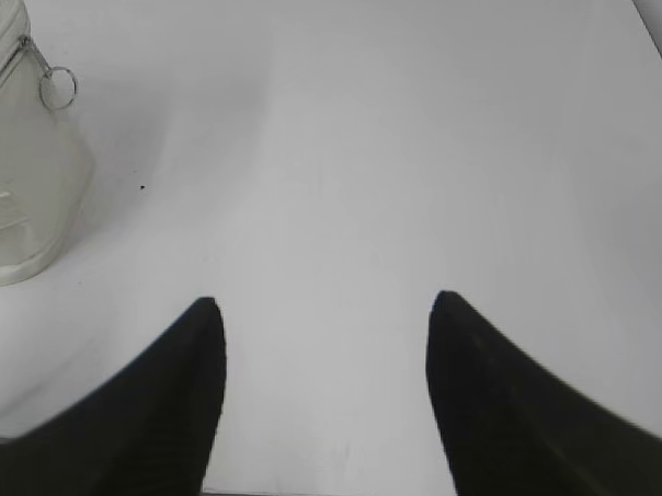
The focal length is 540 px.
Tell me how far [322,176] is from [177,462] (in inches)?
13.10

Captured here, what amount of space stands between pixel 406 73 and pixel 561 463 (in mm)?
441

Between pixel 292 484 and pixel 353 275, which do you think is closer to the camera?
pixel 292 484

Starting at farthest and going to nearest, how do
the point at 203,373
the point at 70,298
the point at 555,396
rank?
the point at 70,298 > the point at 203,373 > the point at 555,396

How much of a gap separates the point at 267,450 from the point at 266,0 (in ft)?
1.370

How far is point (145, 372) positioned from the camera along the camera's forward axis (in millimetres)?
87

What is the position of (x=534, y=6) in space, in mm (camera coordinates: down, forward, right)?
(-233, 511, 195)

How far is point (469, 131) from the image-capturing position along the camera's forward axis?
429 millimetres

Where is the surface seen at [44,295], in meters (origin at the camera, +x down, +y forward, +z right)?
(0.031, 0.364, -0.191)

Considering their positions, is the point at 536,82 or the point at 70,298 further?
the point at 536,82

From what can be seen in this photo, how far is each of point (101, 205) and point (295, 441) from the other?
8.85 inches

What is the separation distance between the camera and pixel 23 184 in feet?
1.093

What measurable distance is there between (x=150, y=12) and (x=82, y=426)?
52.9 centimetres

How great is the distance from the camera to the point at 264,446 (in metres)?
0.310

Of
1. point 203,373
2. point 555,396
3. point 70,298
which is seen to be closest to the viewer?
point 555,396

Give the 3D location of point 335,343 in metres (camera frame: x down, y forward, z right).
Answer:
(0.060, 0.340, 0.003)

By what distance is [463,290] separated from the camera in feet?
1.174

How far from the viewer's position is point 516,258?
14.52 inches

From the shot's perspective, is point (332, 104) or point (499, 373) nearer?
point (499, 373)

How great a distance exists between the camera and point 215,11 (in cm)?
51.5

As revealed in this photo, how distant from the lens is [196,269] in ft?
1.216

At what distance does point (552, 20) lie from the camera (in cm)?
49.9

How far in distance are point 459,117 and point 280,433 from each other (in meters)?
0.280
